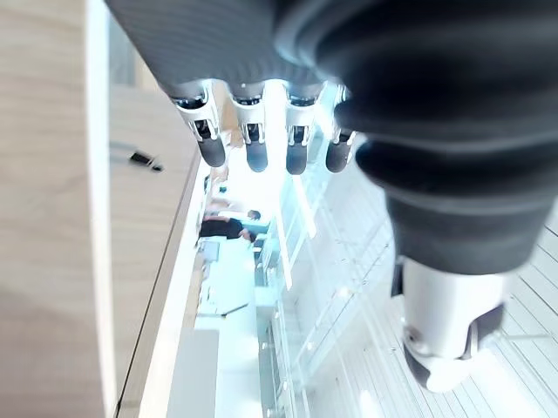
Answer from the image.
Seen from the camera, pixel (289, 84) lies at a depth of 99 mm.
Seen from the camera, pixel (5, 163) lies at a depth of 101 mm.
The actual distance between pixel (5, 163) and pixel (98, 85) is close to 47 mm.
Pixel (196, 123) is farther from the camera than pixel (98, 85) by 37 mm.
